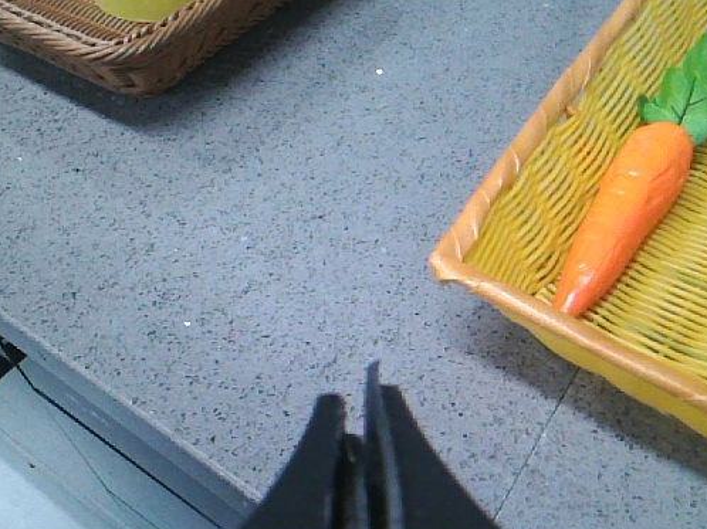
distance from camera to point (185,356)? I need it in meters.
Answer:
0.350 meters
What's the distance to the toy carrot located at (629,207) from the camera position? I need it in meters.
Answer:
0.354 meters
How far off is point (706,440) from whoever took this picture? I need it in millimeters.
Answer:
315 millimeters
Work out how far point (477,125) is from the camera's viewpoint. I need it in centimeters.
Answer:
45.6 centimeters
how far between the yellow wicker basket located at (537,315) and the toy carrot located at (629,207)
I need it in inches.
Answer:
4.5 inches
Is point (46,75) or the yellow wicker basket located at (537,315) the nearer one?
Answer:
the yellow wicker basket located at (537,315)
